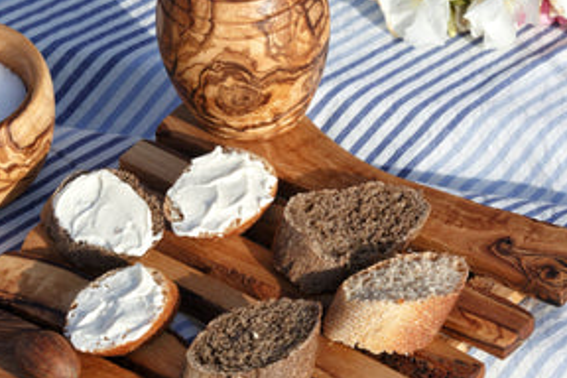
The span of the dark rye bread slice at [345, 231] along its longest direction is 2.6 inches.
